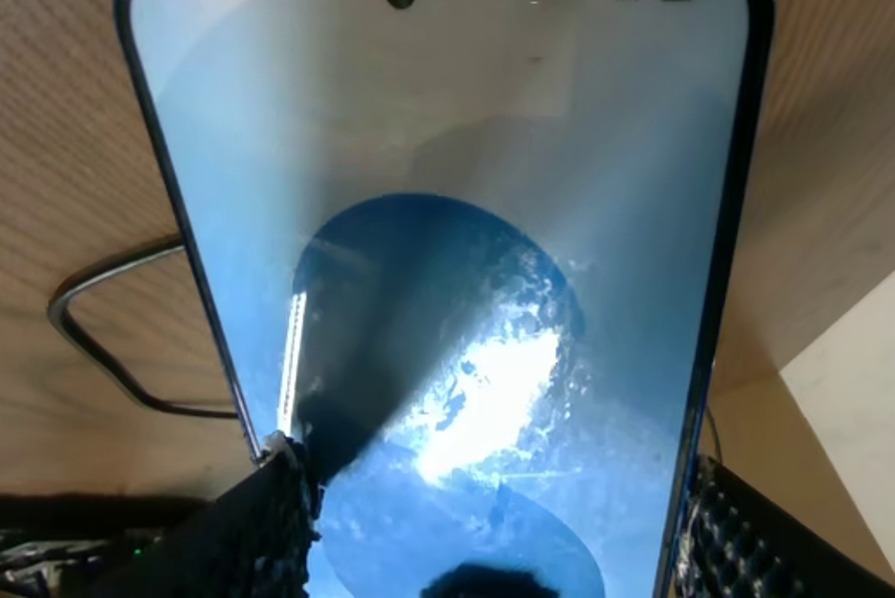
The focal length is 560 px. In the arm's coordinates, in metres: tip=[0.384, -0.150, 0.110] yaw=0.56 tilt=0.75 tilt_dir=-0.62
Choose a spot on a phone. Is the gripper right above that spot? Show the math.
Phone: pixel (452, 141)
Going straight down, the gripper lands at: (492, 485)
Error right in the image ~ 0.007 m, after correcting for the viewing angle (in raw pixels, the point is left of the landing spot)
Error up in the image ~ 0.045 m
Image right, in the arm's axes = (cos(yaw), sin(yaw)) = (cos(0.56), sin(0.56)) = (0.847, 0.531)
Image up, in the arm's axes = (-sin(yaw), cos(yaw)) = (-0.531, 0.847)
Move = error right * image right + error up * image up = 0.007 * (0.847, 0.531) + 0.045 * (-0.531, 0.847) = (-0.018, 0.042) m
New position = tip + move = (0.384, -0.150) + (-0.018, 0.042) = (0.366, -0.108) m
Distance to move = sqrt((-0.018)**2 + 0.042**2) = 0.046 m
Lined up (within 0.02 m)? 0.046 >= 0.02, so no
